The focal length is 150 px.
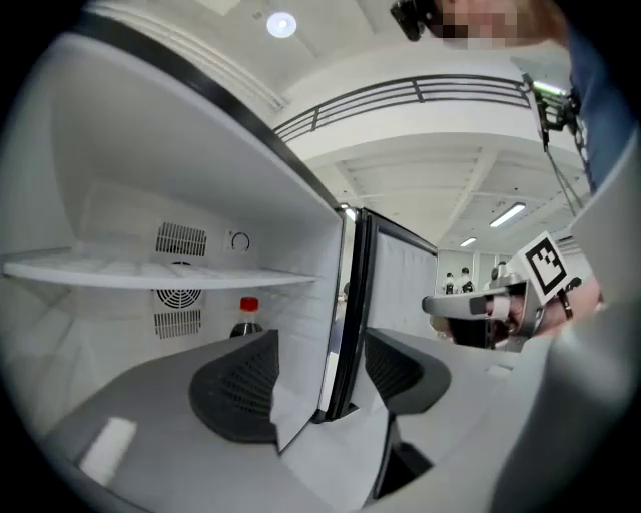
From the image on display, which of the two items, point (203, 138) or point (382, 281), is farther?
point (382, 281)

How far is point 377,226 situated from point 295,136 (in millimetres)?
2511

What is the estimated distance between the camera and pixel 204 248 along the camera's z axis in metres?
0.25

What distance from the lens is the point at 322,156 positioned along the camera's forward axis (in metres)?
1.60

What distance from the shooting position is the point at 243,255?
323 millimetres

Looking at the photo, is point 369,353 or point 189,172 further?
point 189,172

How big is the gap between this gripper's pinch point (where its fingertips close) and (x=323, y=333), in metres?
0.18

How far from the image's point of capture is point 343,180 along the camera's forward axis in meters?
2.13

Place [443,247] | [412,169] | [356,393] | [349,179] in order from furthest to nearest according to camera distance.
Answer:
[443,247], [349,179], [412,169], [356,393]

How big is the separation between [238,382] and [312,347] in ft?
0.82

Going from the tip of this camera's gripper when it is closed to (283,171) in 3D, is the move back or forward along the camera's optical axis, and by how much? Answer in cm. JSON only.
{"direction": "forward", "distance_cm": 2.3}

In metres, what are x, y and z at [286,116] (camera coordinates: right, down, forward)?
(-0.680, -2.862, 2.416)

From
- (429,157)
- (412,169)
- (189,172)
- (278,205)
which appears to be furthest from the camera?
(412,169)

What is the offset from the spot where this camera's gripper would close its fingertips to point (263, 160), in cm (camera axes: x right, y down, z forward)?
(-5.7, -13.7, 0.6)

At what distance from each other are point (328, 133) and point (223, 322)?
2124mm

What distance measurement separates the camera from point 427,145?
3.517 feet

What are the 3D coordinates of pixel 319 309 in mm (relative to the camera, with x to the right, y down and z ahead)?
(0, 99, 272)

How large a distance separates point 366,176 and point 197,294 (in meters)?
2.54

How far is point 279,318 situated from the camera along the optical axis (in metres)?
0.31

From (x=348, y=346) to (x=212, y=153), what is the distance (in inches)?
12.95

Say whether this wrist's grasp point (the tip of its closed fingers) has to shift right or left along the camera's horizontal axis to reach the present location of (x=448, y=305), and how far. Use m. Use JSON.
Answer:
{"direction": "right", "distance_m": 0.149}

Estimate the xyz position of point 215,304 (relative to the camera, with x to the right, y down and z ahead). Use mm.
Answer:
(-214, 99, 267)

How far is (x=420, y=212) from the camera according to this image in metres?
2.92

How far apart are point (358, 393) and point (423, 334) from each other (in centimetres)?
33.2

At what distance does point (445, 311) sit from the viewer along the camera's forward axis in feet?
0.49

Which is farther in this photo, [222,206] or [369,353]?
[222,206]

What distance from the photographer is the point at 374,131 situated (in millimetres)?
1237
